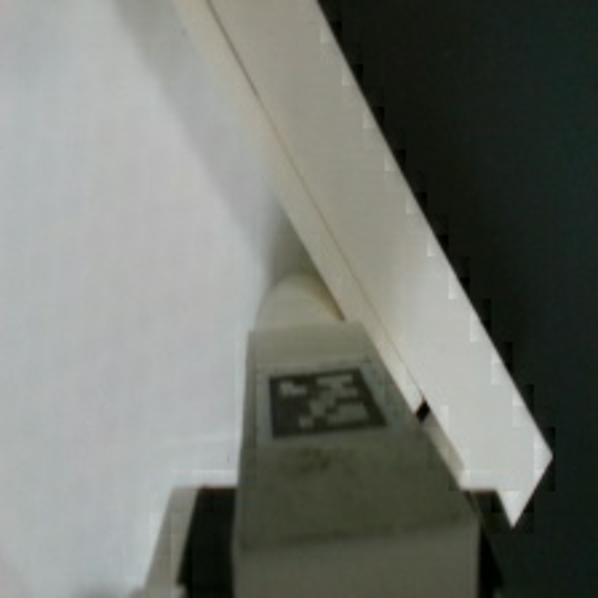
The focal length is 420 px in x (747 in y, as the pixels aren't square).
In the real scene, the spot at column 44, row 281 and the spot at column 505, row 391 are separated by 14.7 centimetres, point to point.
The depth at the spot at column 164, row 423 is 14.9 centimetres.
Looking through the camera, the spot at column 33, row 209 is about 13.7 centimetres away.
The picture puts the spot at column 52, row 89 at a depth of 13.2 centimetres.
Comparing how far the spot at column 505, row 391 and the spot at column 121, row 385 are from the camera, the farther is the spot at column 121, row 385.
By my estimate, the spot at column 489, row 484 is 12.7 centimetres from the camera.
